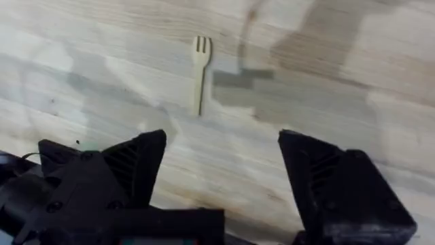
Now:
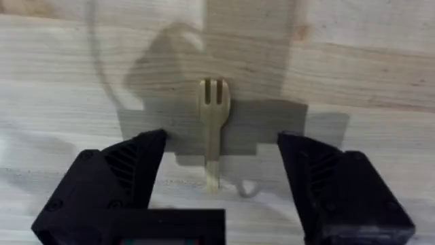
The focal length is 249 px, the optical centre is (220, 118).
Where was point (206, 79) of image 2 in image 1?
[198, 36]
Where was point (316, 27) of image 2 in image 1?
[259, 13]
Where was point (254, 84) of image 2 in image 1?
[224, 43]
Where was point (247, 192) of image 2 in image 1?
[216, 121]
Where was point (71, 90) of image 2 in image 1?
[128, 33]
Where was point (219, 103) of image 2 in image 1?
[204, 52]
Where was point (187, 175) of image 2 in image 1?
[181, 100]
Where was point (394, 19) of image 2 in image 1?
[303, 14]
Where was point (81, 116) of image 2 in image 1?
[130, 49]
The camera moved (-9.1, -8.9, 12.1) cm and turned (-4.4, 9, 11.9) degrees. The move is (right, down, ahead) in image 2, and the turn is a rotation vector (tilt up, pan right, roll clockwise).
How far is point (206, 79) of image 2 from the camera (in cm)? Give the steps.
Match in image 1: (198, 36)
Lens distortion: small
With the camera's turn undone = (198, 36) rotated by (4.4, -9, -11.9) degrees = (137, 22)
Parallax in x = 137 - 206 = -69 px
Pixels from centre = 137 - 220 = -83 px
Depth = (focal length × move right - pixels from centre × move ahead) / parallax = (249 × (-9.1) - (-83) × 12.1) / (-69) = (-2265.9 - (-1004.3)) / (-69) = -1261.6 / (-69) = 18.3 cm
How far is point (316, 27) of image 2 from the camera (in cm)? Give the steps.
Match in image 1: (259, 13)
Lens distortion: small
With the camera's turn undone = (259, 13) rotated by (4.4, -9, -11.9) degrees = (195, -12)
Parallax in x = 195 - 316 = -121 px
Pixels from centre = 195 - 220 = -25 px
Depth = (focal length × move right - pixels from centre × move ahead) / parallax = (249 × (-9.1) - (-25) × 12.1) / (-121) = (-2265.9 - (-302.5)) / (-121) = -1963.4 / (-121) = 16.2 cm
